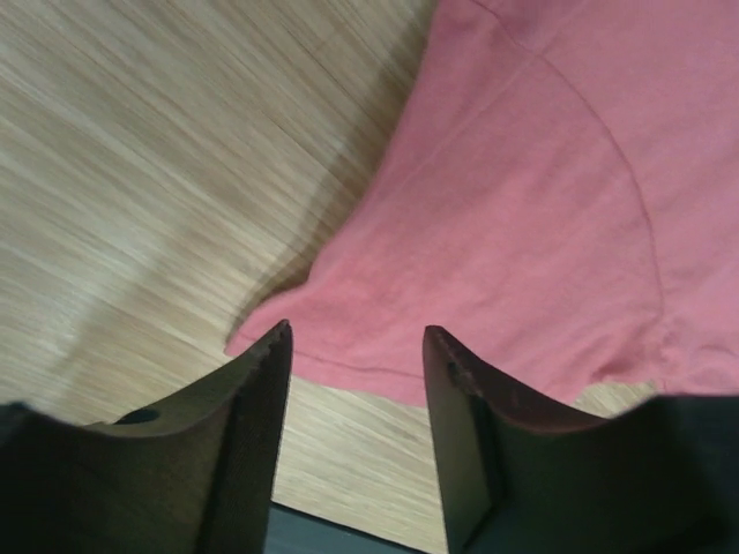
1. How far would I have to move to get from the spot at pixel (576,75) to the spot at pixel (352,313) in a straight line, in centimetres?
Approximately 12.4 cm.
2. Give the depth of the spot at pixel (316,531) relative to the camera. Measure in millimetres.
Approximately 346 mm.
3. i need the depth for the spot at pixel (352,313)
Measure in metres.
Approximately 0.202 m.
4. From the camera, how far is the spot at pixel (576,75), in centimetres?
Approximately 14.7 cm.
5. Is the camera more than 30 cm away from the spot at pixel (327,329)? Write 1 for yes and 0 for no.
0
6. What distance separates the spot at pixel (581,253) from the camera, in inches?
Approximately 7.8 in.
